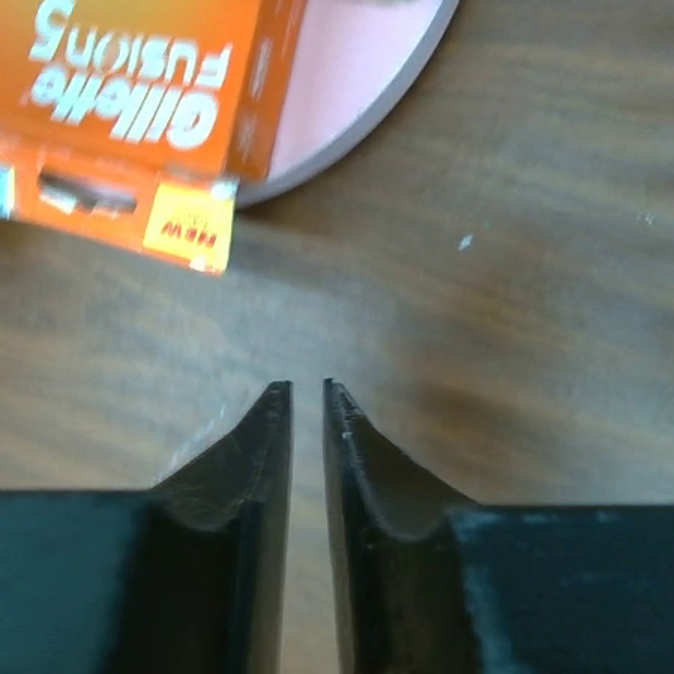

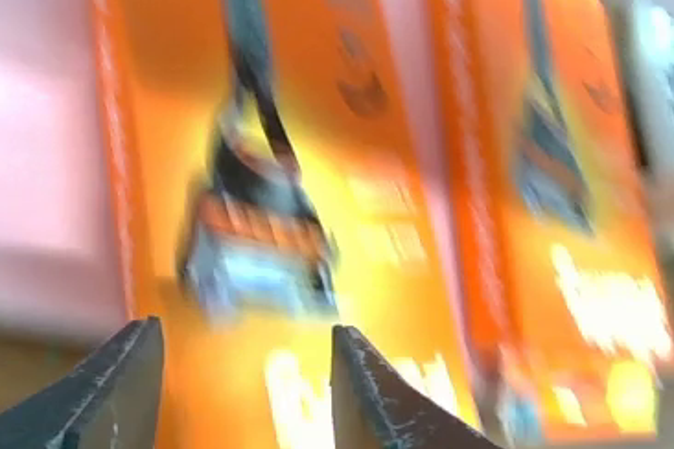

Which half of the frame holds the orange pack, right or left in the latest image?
right
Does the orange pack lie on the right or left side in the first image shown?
left
